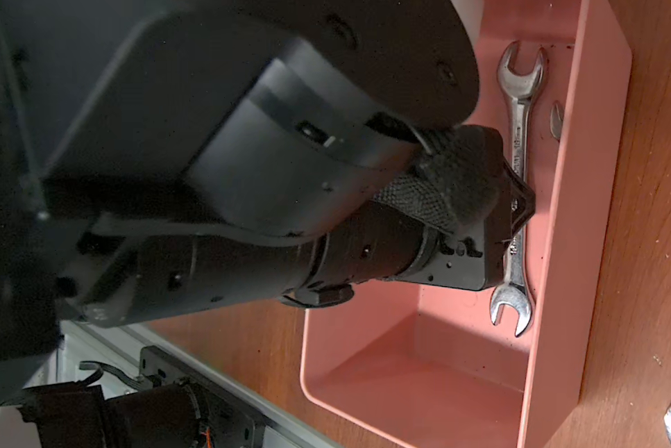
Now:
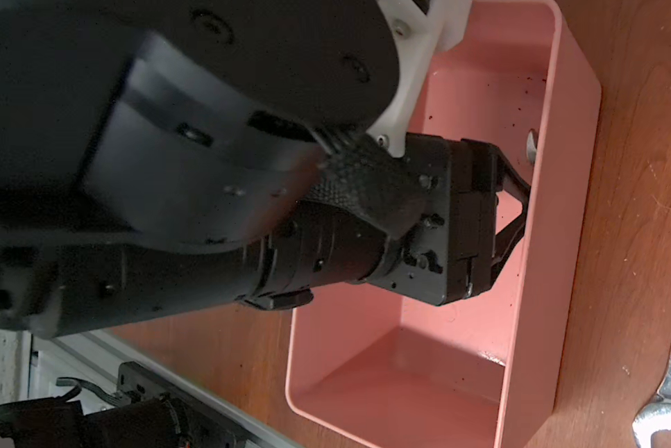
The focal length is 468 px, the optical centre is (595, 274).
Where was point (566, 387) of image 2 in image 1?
[593, 377]
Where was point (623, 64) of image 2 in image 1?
[656, 27]
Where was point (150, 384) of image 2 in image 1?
[170, 368]
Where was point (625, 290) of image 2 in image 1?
[657, 274]
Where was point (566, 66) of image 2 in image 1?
[596, 26]
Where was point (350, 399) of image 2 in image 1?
[367, 387]
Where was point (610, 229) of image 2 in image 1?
[641, 208]
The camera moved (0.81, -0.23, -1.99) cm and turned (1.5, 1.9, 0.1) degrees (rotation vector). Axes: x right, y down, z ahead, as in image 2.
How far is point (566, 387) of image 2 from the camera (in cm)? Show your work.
In image 1: (593, 377)
Lens distortion: small, but non-square pixels can throw off triangulation
Depth ≈ 31.1 cm
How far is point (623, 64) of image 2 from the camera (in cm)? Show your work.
In image 1: (656, 27)
Lens distortion: small, but non-square pixels can throw off triangulation
Depth ≈ 28.7 cm
